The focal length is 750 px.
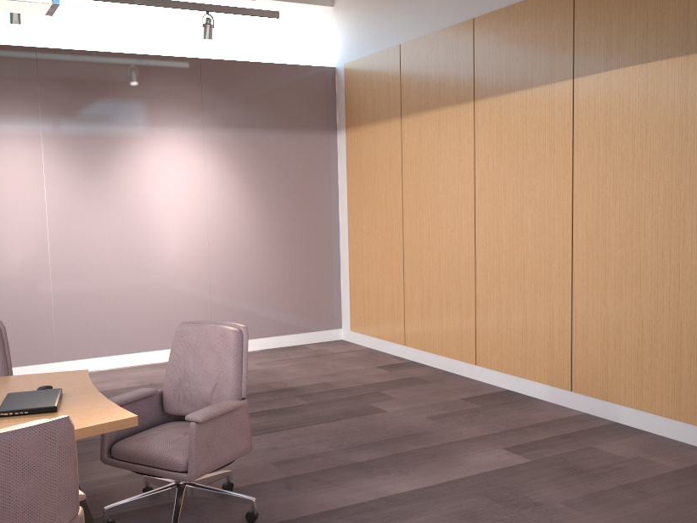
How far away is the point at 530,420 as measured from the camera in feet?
17.4

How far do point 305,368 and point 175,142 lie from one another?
260cm

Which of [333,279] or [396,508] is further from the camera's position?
[333,279]

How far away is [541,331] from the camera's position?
5.81 metres

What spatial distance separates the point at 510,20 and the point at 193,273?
388cm

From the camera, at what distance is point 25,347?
6.88m

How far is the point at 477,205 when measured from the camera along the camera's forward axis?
6380 millimetres

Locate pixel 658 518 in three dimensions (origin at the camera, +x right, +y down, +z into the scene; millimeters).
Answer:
(1500, 1245, 3671)

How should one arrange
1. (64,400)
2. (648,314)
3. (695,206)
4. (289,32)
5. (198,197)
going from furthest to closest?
1. (289,32)
2. (198,197)
3. (648,314)
4. (695,206)
5. (64,400)

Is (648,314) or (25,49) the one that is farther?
(25,49)

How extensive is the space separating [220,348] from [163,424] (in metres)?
0.51

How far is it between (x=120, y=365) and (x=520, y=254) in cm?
400

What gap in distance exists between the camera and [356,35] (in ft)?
26.0

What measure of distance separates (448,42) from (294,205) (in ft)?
8.22

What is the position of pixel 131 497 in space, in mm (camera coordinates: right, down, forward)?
(-1182, 1282, 4030)

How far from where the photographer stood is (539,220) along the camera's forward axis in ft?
18.9

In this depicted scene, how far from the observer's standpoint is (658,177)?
484 cm

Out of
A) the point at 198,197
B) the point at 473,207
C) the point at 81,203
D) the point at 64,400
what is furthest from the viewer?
the point at 198,197

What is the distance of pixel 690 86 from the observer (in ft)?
15.1

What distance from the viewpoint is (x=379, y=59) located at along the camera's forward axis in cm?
754

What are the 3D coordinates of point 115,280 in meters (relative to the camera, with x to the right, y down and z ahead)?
(-2.27, 0.19, 7.27)

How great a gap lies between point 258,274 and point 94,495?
163 inches
